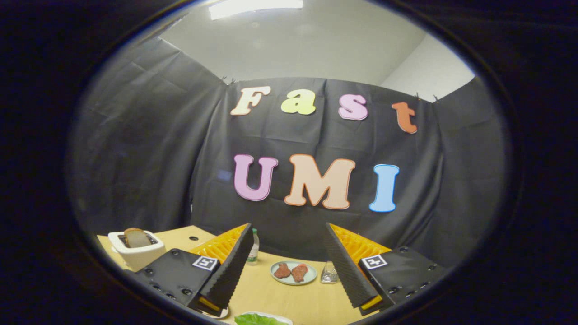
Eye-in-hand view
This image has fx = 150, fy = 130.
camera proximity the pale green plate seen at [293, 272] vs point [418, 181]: The pale green plate seen at [293, 272]
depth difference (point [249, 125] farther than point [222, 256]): 79.1 centimeters
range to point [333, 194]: 69.4 centimeters
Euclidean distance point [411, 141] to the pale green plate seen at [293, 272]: 98.8 centimeters
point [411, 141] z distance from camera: 64.7 centimeters
